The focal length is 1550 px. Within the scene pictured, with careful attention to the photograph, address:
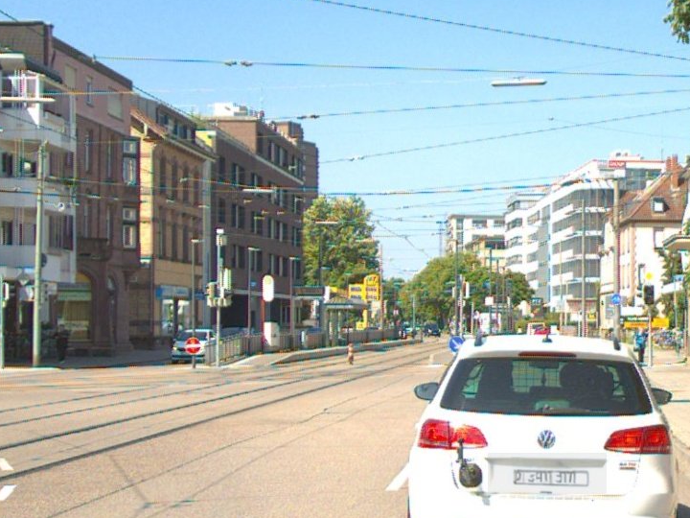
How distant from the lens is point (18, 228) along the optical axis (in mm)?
71557

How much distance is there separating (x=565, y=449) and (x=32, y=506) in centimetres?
616

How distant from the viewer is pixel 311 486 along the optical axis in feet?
48.7

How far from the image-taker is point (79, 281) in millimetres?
77959

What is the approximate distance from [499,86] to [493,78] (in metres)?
0.50

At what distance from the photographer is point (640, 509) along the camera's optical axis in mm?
8794

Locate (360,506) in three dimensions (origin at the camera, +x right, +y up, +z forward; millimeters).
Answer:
(129, -1951, 12839)

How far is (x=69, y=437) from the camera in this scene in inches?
912

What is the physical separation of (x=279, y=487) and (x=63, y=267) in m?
58.3

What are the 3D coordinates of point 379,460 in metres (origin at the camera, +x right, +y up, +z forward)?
(0.39, -2.15, 17.41)

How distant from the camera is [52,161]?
3004 inches

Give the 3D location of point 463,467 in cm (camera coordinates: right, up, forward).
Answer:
(69, -116, 901)

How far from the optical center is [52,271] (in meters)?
70.2

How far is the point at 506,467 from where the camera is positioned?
8.69 m

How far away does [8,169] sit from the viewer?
70550mm
